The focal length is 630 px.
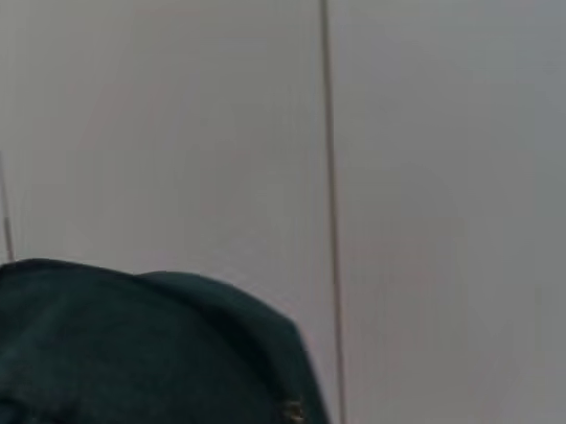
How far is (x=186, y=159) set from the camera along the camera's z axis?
470 millimetres

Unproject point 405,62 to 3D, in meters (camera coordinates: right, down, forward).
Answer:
(0.072, -0.088, 0.372)

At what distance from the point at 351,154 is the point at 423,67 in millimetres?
68

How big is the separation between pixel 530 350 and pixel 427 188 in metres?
0.106

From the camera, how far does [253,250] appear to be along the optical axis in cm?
44.8

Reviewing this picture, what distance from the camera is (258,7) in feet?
1.365

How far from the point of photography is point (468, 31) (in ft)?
1.161

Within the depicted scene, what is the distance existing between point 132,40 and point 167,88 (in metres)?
0.050

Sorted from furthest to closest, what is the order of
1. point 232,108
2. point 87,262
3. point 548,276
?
point 87,262 → point 232,108 → point 548,276

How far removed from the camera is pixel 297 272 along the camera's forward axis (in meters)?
0.429

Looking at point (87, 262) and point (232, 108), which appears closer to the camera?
point (232, 108)

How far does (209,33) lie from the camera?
44.0cm

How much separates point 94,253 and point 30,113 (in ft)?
0.459

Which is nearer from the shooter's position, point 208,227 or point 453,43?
point 453,43

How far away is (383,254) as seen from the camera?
395 mm

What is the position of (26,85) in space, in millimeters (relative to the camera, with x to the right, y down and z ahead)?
(-228, -113, 562)

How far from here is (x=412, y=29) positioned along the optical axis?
36.8 cm

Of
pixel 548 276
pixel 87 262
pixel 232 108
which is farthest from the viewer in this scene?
pixel 87 262

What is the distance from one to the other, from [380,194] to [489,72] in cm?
9.4

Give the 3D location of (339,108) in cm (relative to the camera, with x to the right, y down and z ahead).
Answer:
(3.5, -6.5, 39.7)

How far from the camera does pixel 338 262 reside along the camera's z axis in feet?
1.349

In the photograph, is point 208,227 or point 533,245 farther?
point 208,227

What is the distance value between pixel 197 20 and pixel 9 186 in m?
0.274
